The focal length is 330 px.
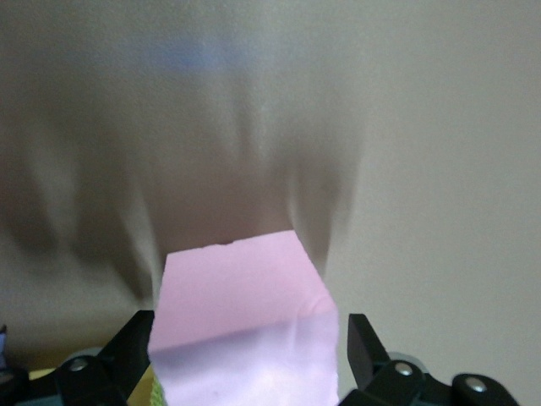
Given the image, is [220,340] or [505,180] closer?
[220,340]

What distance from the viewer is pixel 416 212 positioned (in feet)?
0.565

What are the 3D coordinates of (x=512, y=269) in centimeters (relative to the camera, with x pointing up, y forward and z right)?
(-3.9, 20.4, 15.0)

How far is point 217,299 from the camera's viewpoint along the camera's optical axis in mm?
117

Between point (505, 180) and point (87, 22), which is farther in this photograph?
point (505, 180)

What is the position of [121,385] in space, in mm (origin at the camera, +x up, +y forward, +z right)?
(-65, 117, -55)

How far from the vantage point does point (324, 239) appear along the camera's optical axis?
6.57 inches

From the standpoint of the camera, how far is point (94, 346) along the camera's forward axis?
0.539 feet

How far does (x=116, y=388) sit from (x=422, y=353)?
0.198 metres

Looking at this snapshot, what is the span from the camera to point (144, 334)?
0.139 m

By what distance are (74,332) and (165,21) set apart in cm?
14.7

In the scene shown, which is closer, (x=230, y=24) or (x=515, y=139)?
(x=230, y=24)

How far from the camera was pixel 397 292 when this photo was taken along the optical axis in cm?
19.1

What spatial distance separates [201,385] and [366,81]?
5.24 inches

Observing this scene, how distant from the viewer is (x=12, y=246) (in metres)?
0.138

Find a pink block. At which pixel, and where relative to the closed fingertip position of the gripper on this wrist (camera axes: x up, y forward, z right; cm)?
[246, 321], offset (2.5, -6.0, 0.2)

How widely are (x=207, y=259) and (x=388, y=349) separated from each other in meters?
0.139

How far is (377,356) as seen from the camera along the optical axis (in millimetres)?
115
